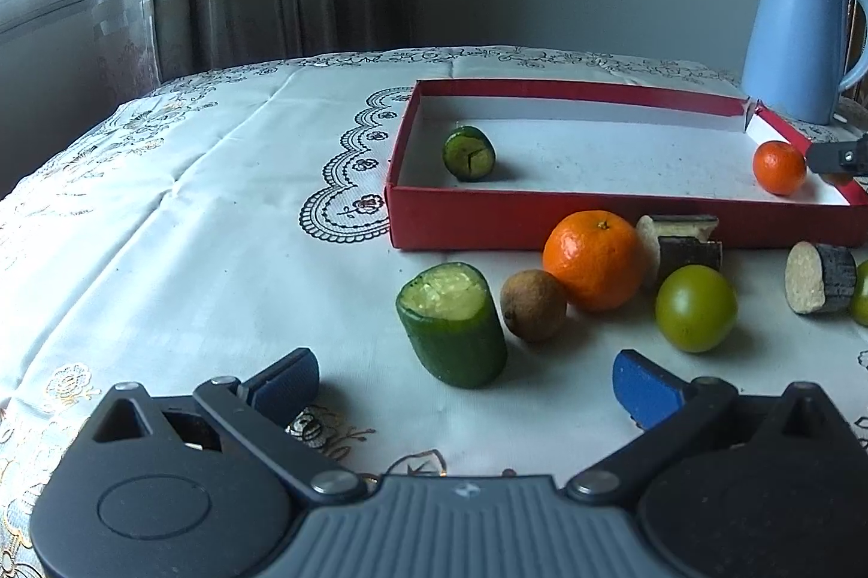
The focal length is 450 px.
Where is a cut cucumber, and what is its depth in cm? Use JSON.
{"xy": [447, 310], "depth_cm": 13.7}
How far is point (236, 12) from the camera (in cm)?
67.5
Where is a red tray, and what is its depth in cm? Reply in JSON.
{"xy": [630, 151], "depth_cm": 30.8}
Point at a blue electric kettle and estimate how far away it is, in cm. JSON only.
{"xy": [794, 70], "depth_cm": 43.4}
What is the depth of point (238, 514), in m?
0.049
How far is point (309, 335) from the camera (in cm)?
16.7
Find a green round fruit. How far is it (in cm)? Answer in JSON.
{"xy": [696, 308], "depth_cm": 14.6}
